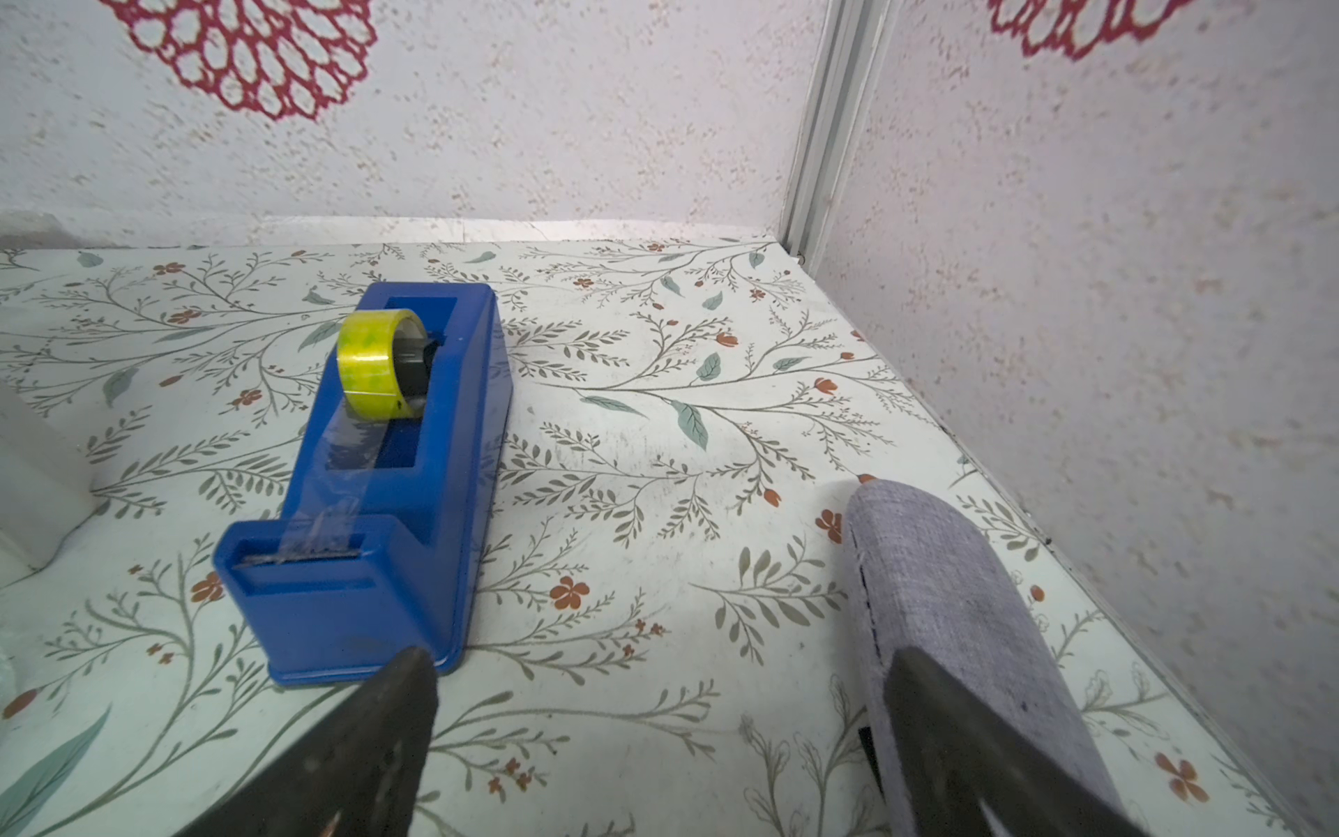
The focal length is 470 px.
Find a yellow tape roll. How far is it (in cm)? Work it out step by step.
Position in the image: (372, 362)
Edge pixels: (381, 310), (381, 420)
Size in the image = 420 - 310 = 110 px
Real size ≈ 3.9 cm
Distance = focal length × real size / size in the image = 470 × 3.9 / 110 = 16.7 cm
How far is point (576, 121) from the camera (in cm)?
41.5
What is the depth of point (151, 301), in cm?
31.2
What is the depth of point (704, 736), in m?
0.160
